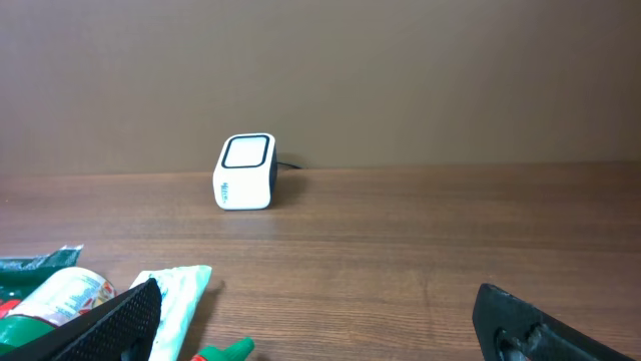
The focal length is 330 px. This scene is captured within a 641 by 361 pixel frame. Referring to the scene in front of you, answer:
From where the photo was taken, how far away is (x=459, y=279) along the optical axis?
0.349 metres

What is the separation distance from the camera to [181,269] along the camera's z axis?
13.84 inches

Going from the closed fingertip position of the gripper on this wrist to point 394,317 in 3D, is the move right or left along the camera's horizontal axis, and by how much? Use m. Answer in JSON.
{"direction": "right", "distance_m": 0.074}

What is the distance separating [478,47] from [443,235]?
315 millimetres

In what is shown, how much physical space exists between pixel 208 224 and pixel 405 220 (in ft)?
0.945

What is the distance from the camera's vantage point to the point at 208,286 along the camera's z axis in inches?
14.48

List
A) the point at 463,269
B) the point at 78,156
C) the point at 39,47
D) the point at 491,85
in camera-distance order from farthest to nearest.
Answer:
the point at 78,156
the point at 39,47
the point at 491,85
the point at 463,269

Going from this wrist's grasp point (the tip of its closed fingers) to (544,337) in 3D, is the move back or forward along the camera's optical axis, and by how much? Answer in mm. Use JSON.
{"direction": "back", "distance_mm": 29}

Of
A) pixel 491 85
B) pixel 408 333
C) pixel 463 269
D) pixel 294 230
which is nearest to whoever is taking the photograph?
pixel 408 333

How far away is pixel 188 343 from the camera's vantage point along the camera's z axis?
300 millimetres

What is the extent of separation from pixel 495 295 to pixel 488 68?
54.7cm

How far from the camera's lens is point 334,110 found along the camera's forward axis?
590 millimetres

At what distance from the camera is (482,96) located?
0.551 meters

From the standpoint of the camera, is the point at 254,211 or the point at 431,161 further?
the point at 431,161

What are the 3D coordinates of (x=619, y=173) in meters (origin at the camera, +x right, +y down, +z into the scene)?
(0.500, -0.010, 0.532)

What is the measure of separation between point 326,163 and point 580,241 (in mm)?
406

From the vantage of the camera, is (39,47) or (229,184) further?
(39,47)

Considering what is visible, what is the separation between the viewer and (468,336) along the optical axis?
11.22 inches

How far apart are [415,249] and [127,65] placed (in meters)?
0.589

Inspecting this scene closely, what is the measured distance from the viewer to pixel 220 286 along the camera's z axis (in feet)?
1.202

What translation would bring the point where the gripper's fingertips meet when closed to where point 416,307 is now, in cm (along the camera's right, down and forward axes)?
(9.7, 9.0, 22.3)

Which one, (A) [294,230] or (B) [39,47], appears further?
(B) [39,47]

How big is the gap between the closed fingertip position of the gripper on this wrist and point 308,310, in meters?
0.250

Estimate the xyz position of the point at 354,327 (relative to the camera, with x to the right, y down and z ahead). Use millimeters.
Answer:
(34, 138, 303)

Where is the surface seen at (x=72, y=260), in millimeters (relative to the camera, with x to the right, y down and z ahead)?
(-289, 95, 380)

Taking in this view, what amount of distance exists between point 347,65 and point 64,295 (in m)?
0.484

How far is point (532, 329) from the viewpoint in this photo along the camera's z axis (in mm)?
70
